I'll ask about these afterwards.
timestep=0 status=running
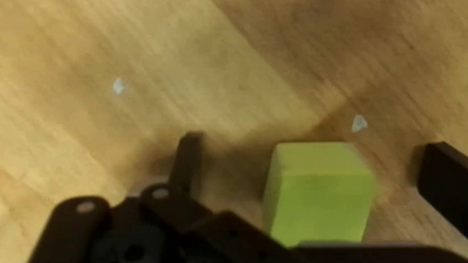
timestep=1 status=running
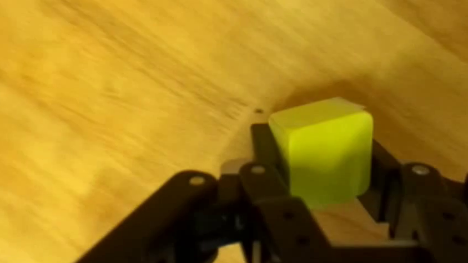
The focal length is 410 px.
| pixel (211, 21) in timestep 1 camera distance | 209 mm. |
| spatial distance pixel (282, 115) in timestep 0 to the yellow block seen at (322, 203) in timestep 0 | 39 mm. |
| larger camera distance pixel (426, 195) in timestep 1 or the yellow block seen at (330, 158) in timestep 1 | The yellow block seen at (330, 158) in timestep 1. |
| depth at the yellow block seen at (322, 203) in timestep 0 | 134 mm. |
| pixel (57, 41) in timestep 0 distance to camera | 155 mm. |
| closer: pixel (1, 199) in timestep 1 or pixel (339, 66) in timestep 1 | Pixel (339, 66) in timestep 1. |
